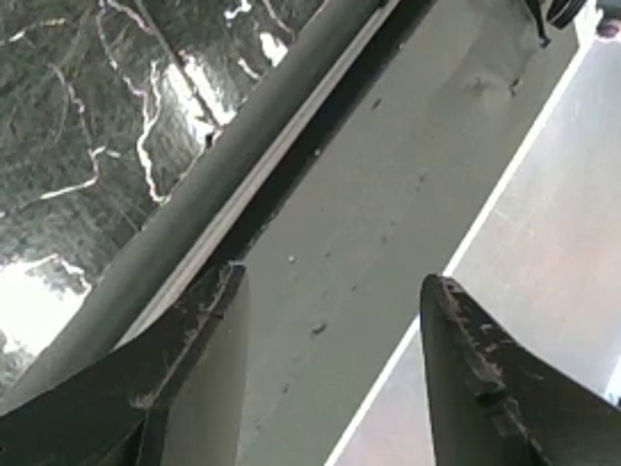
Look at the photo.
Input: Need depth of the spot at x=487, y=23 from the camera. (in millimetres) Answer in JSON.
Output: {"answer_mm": 383}
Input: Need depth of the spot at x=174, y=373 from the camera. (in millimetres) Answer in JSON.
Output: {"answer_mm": 97}
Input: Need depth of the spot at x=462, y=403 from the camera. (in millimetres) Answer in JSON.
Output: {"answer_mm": 107}
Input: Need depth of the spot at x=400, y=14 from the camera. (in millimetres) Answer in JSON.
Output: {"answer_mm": 340}
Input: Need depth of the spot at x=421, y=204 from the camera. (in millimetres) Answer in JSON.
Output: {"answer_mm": 383}
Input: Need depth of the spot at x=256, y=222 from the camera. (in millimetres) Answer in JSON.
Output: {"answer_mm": 305}
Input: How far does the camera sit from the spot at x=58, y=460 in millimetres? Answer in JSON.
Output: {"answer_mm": 71}
